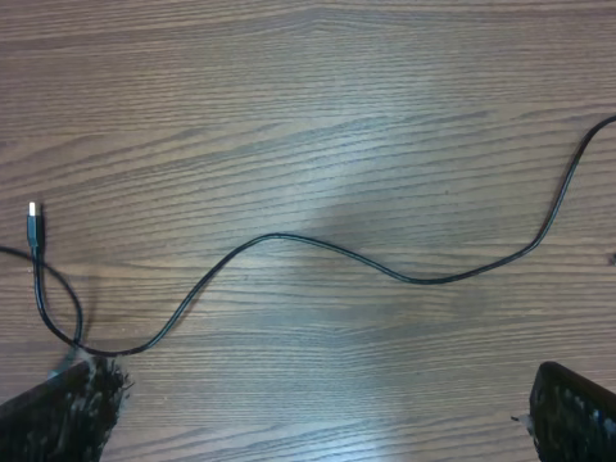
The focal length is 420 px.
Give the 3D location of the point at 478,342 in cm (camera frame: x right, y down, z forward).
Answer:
(15.8, 10.3, 37.7)

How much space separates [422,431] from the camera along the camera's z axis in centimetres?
38.6

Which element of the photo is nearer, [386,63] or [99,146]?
[386,63]

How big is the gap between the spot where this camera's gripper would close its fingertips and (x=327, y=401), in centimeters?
32.2

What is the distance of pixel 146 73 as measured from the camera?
0.388 m

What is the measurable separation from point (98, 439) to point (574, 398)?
9.4cm

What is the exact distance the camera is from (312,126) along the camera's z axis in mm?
378

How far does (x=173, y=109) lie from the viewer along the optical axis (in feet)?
1.271

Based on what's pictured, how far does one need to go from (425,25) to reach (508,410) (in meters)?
0.363

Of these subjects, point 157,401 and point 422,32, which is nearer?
point 422,32

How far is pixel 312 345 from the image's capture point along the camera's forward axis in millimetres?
389

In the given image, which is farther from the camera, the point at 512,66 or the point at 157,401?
the point at 157,401

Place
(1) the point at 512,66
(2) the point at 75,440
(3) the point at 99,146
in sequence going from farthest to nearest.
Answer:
(3) the point at 99,146, (1) the point at 512,66, (2) the point at 75,440

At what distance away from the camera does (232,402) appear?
0.398 metres

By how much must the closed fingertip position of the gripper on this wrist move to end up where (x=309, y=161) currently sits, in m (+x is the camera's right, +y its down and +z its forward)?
(-0.003, -0.098, 0.285)

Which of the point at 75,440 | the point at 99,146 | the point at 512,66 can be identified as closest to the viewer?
the point at 75,440

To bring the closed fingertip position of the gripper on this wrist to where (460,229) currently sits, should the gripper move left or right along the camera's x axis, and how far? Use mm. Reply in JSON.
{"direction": "right", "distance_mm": 134}

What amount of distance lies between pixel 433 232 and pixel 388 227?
0.135 feet

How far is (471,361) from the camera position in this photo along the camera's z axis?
14.91 inches

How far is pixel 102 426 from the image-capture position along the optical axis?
0.087m

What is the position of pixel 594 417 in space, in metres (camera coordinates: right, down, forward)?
(0.051, 0.033, 0.071)

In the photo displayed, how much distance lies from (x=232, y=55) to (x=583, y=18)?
31.6 centimetres

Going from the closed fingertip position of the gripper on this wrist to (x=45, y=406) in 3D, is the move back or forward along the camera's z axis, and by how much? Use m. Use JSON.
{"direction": "back", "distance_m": 0.022}

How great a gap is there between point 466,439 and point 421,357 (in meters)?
0.090

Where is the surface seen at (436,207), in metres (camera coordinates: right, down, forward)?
(0.118, -0.022, 0.373)

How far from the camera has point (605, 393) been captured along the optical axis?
73 millimetres

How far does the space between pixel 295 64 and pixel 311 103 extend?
37mm
